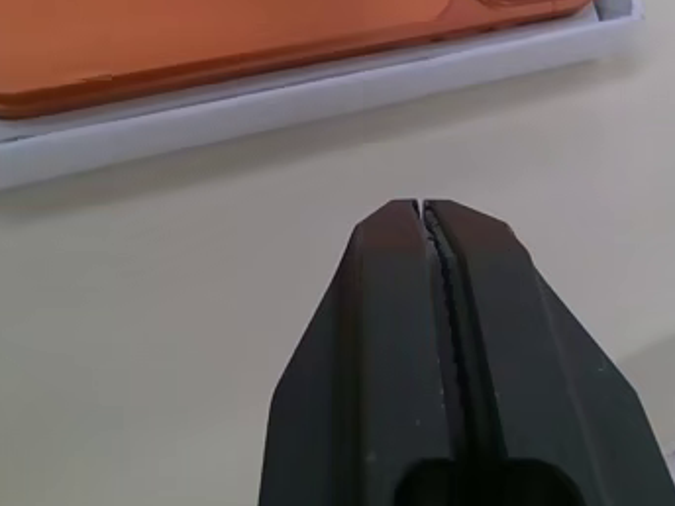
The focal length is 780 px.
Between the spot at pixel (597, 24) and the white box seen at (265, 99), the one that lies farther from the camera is the spot at pixel (597, 24).
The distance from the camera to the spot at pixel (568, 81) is 21.7 centimeters.
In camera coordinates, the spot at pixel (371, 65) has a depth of 18.0 centimeters.
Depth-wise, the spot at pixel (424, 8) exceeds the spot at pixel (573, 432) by 11.8 centimeters.
